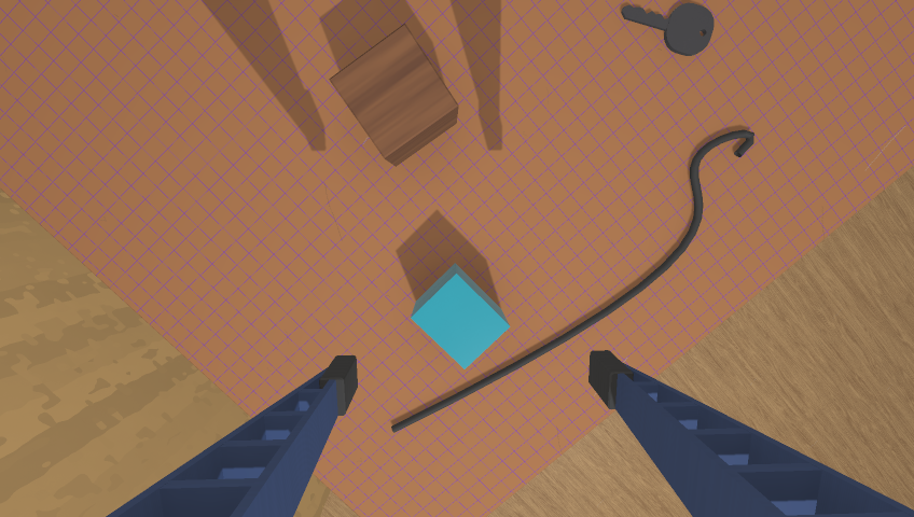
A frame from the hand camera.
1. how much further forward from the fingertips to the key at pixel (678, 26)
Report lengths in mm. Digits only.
103
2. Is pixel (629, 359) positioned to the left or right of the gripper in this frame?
right
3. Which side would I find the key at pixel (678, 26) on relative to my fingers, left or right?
right
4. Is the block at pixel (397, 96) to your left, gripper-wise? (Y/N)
Y
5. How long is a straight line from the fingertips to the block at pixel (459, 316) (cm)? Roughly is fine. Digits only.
7
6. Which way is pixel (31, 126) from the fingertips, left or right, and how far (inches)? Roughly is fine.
left: 10
